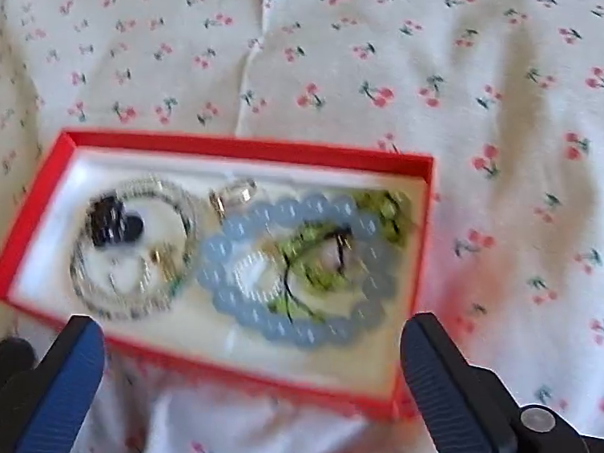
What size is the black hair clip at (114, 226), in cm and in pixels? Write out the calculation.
True span ≈ 2.3 cm
Edges: (110, 194), (118, 246)
Span in the image = √((118 - 110)² + (246 - 194)²) = 53 px
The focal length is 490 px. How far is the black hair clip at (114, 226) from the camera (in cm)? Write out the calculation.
Distance = focal length · true span / span in the image = 490 · 2.3 / 53 = 21.3 cm
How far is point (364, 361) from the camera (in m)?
0.162
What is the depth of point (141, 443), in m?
0.205
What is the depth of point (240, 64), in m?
0.285
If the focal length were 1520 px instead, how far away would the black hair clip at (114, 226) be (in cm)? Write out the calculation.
Distance = focal length · true span / span in the image = 1520 · 2.3 / 53 = 66.0 cm
